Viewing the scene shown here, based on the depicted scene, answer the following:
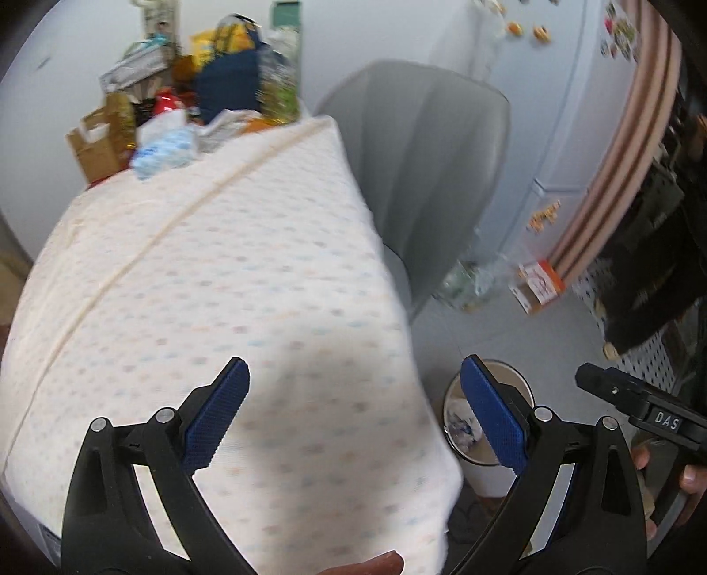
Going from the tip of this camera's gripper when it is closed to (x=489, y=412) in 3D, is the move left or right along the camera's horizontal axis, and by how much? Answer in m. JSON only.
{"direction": "right", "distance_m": 0.048}

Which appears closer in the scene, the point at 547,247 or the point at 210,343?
the point at 210,343

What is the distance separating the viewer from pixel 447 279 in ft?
3.411

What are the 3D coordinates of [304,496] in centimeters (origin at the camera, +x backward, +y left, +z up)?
(-15.0, 3.5, -15.4)

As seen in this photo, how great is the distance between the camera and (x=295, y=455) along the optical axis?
0.554ft

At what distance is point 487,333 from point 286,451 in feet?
3.564

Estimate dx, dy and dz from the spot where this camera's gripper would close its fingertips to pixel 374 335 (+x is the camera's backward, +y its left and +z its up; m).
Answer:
(-0.103, -0.019, -0.011)

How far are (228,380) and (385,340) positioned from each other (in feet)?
0.528

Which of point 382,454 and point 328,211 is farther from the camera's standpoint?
point 328,211

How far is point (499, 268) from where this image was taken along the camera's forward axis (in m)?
0.941

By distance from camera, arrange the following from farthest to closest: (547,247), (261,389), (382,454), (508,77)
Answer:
(547,247)
(508,77)
(261,389)
(382,454)

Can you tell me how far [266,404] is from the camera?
19.1 cm

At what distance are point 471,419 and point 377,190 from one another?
0.680 metres

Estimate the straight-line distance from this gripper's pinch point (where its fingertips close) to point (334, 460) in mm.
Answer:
103

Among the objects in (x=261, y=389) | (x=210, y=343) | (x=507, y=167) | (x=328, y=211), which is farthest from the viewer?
(x=507, y=167)

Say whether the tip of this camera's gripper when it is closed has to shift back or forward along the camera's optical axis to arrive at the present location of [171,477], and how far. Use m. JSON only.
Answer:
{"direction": "back", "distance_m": 0.090}

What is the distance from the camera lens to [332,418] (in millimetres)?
189

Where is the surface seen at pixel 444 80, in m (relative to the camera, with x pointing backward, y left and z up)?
(-0.446, -0.199, 0.442)

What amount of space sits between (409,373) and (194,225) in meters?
0.314

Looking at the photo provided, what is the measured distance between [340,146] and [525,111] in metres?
0.736

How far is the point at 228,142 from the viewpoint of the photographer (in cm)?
46.5

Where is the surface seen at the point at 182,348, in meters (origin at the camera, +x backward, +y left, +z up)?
(-0.212, 0.159, -0.061)

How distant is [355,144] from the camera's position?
613mm

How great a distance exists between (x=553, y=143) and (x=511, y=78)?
0.289m

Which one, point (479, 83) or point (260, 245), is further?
point (479, 83)

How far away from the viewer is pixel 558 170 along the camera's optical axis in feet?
2.224

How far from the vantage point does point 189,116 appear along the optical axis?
53.7 cm
